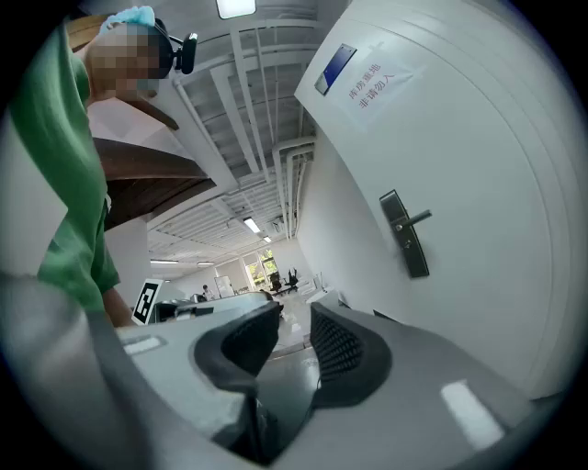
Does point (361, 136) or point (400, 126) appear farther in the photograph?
point (361, 136)

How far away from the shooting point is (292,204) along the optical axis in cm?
292.2

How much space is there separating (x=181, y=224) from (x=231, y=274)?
2.825 m

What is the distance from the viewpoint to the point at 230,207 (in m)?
2.594

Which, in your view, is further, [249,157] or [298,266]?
[298,266]

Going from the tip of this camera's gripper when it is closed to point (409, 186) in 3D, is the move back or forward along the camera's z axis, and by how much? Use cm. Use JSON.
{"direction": "forward", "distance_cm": 26.6}

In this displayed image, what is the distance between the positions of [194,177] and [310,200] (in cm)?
191.0

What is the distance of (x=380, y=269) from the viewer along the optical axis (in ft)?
4.104

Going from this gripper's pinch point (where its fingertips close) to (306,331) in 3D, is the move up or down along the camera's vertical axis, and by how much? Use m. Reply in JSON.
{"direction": "down", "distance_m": 1.619}

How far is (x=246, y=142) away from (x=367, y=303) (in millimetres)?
2520

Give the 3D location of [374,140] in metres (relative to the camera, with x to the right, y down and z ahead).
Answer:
(0.306, -0.352, 0.422)

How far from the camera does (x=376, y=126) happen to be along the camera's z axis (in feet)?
1.286

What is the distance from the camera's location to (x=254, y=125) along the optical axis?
100.9 centimetres

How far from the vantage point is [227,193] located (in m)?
1.842

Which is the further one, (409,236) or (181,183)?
(181,183)

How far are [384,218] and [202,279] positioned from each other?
551.5 cm

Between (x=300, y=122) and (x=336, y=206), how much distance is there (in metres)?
1.079

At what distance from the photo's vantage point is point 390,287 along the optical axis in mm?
1160

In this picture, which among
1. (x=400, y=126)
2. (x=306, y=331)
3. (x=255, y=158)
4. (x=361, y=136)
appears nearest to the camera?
(x=400, y=126)

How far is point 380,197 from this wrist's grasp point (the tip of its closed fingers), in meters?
0.532

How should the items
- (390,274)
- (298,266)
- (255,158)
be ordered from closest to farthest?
(390,274)
(255,158)
(298,266)

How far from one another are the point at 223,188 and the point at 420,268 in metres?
2.100

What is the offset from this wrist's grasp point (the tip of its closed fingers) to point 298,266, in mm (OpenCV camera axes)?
(161, 1128, 4669)

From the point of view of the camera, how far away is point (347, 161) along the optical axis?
55.3 centimetres

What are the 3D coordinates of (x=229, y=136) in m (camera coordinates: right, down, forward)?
(-0.720, -1.085, 1.270)

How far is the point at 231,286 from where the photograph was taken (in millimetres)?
4450

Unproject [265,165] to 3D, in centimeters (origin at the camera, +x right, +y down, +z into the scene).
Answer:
(-35.1, -82.9, 157.0)
